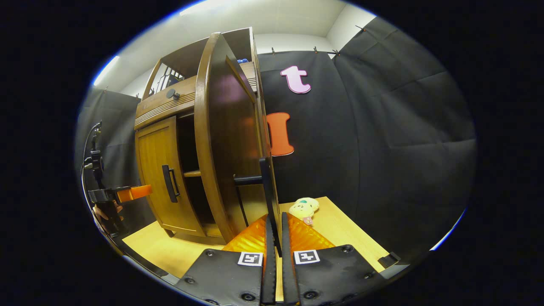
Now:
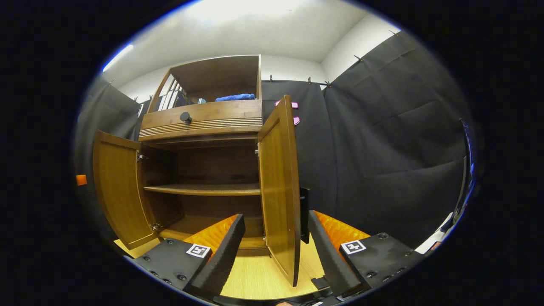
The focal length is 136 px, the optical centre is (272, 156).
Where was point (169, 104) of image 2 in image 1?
[161, 88]
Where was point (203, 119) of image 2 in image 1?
[191, 91]
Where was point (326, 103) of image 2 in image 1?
[337, 70]
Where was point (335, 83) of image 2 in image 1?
[344, 51]
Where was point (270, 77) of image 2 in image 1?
[272, 49]
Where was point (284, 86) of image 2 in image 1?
[288, 57]
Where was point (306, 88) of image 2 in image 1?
[313, 57]
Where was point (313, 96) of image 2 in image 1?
[322, 63]
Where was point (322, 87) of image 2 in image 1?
[331, 56]
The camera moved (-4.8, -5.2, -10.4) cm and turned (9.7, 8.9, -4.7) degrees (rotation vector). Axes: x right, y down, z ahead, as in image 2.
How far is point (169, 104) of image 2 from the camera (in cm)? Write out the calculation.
Same point in image 1: (161, 88)
Lens distortion: too large to triangulate
Estimated depth ≈ 47.6 cm
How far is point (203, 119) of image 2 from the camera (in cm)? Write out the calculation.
Same point in image 1: (191, 91)
Lens distortion: too large to triangulate
Estimated depth ≈ 44.1 cm
